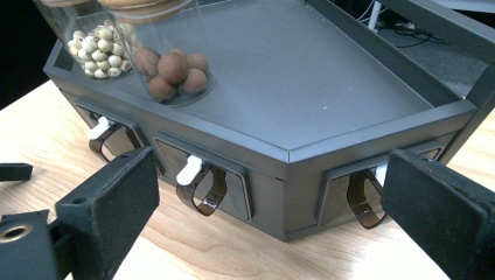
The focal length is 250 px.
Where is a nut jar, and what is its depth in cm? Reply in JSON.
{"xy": [159, 25], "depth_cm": 16.4}
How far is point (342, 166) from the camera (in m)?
0.164
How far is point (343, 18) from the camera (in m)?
0.261
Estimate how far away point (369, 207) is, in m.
0.211
